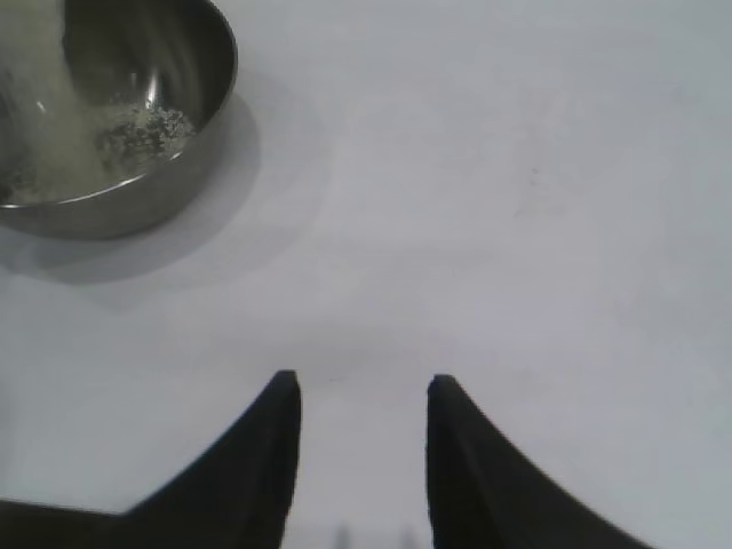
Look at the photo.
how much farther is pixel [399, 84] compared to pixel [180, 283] By about 8.1 centimetres.
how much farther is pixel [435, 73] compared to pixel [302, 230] By about 6.8 centimetres.
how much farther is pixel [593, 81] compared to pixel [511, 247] By about 7.0 centimetres.
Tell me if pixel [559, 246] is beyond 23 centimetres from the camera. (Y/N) Y.
